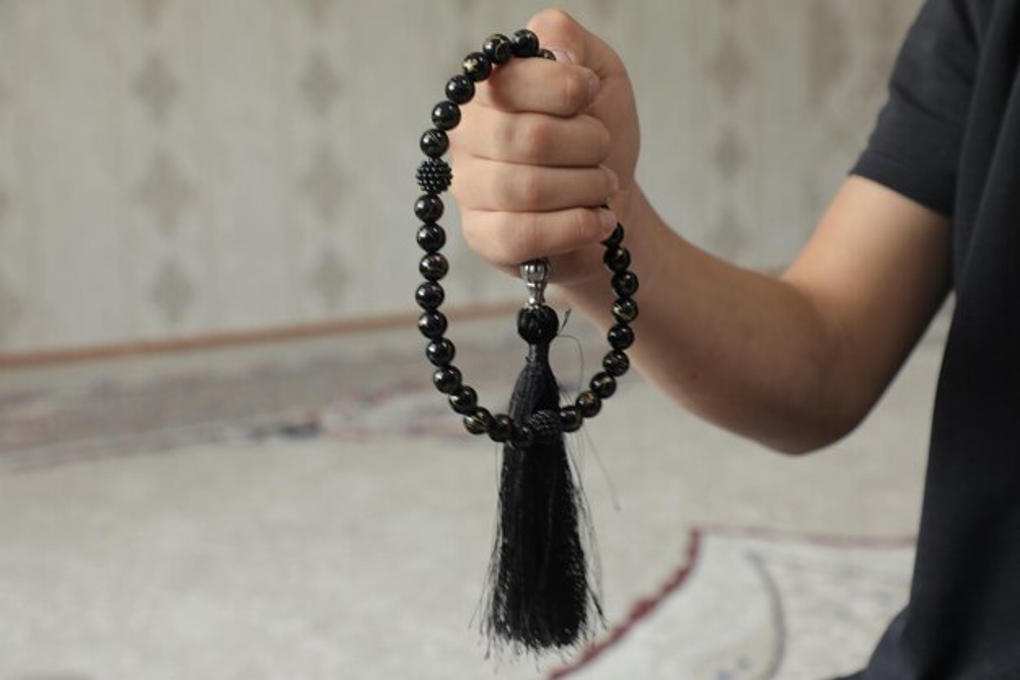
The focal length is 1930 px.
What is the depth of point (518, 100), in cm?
66.0
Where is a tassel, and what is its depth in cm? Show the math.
Location: (540, 512)
Edge pixels: (540, 261), (540, 649)
Size in pixels = 649 - 261 = 388 px
Physical size ≈ 14.5 cm
Distance from the camera = focal length · physical size / size in pixels = 1930 · 14.5 / 388 = 72.1 cm
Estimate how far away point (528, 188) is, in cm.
65.8
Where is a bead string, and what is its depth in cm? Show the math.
Location: (440, 268)
Edge pixels: (466, 56), (541, 431)
Size in pixels = √((541 - 466)² + (431 - 56)²) = 382 px
Physical size ≈ 13.8 cm
Distance from the camera = focal length · physical size / size in pixels = 1930 · 13.8 / 382 = 69.7 cm
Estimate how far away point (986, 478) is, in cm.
76.0
